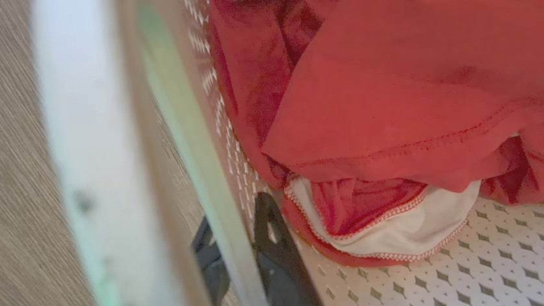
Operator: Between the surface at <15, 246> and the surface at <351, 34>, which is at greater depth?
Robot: surface at <15, 246>
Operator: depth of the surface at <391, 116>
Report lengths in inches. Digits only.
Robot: 5.0
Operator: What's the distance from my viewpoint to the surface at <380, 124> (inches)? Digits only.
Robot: 5.0
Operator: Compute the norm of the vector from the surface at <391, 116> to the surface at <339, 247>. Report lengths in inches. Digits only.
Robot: 2.7
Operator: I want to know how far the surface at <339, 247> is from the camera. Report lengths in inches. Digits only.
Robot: 6.1
